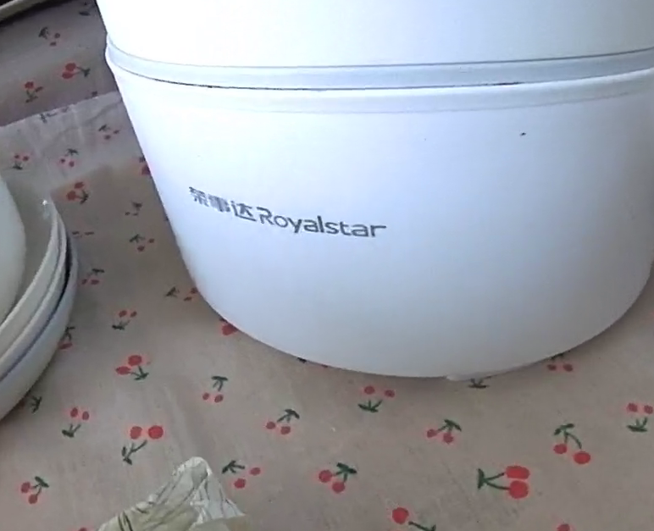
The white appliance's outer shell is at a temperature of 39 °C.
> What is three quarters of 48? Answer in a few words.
It is 36
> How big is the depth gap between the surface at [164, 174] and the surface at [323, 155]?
approximately 49 mm
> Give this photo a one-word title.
Tabletop
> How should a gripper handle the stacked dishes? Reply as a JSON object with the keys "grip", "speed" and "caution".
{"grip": "gentle but secure", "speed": "slow", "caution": "keep the stack level so nothing slides off or chips"}
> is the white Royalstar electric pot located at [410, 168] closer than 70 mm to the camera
no
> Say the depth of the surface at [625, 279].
approximately 211 mm
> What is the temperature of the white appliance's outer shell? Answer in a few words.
39 °C
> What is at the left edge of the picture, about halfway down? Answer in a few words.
a stack of white dishes
